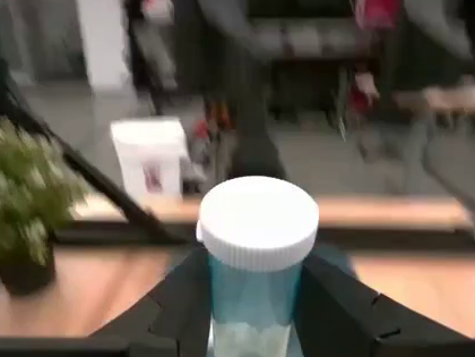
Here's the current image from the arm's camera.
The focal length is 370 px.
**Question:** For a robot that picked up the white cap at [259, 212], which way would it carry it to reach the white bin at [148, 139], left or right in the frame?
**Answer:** left

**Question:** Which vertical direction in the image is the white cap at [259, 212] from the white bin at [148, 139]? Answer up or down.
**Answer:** down

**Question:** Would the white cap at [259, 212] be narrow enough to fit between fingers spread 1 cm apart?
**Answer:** no

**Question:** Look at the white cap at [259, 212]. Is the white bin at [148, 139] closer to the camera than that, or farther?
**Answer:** farther

